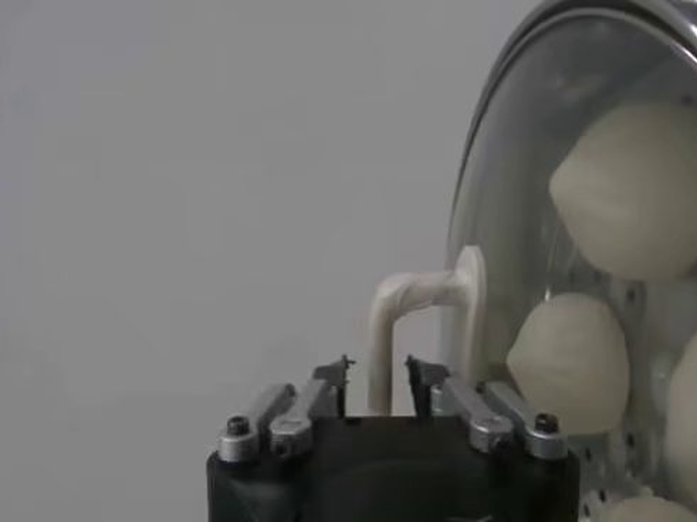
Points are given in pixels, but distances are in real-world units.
The straight-line distance between the point at 596,155 and the point at 141,37 is 49.6 cm.
The depth of the point at 635,335 is 23.0 cm.
From the lens, the point at 596,155 is about 19.1 cm away.
